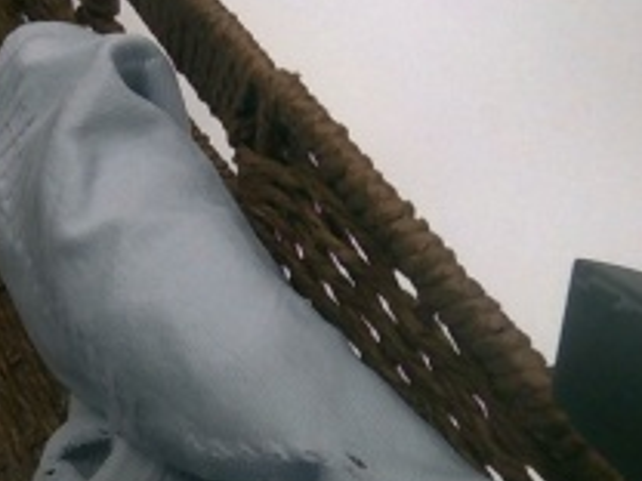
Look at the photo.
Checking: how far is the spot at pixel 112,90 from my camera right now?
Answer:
Roughly 15.2 centimetres
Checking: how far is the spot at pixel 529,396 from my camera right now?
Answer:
Roughly 12.1 centimetres
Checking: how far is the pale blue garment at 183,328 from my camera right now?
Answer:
Roughly 13.2 centimetres
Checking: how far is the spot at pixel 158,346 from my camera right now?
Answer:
Roughly 13.2 centimetres
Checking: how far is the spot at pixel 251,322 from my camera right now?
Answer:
Roughly 13.5 centimetres
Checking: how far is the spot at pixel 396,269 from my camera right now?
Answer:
Roughly 13.6 centimetres
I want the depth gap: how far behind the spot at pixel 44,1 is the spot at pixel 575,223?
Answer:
Roughly 4.7 centimetres
